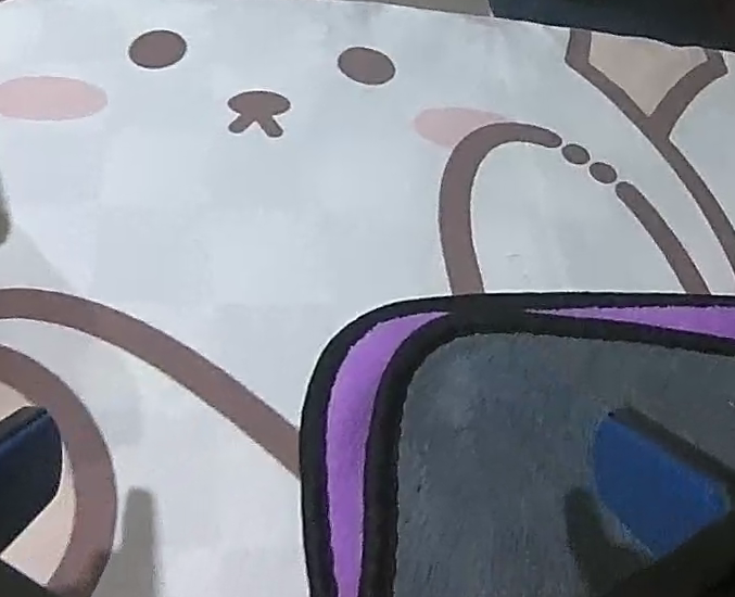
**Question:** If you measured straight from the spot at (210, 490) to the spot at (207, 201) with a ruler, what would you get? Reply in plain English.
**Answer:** Looks like 10.5 centimetres.

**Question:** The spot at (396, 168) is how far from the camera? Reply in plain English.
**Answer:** Somewhere near 29.5 centimetres.

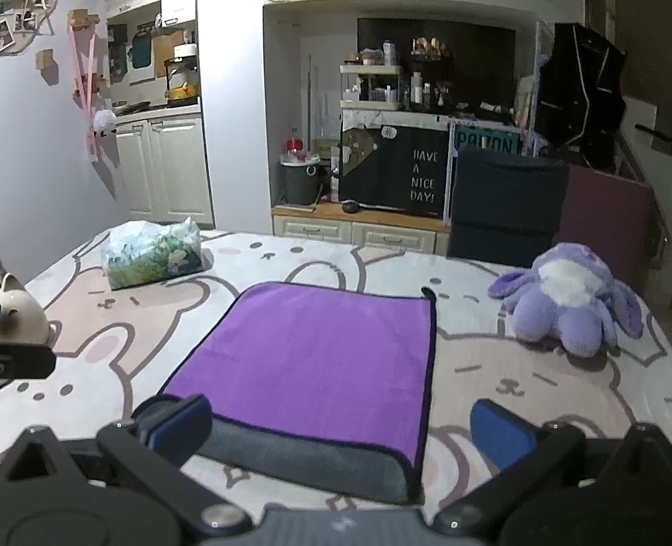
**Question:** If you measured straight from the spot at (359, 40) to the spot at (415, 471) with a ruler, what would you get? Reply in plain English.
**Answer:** Looks like 247.0 centimetres.

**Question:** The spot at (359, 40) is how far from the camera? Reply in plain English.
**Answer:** Somewhere near 218.4 centimetres.

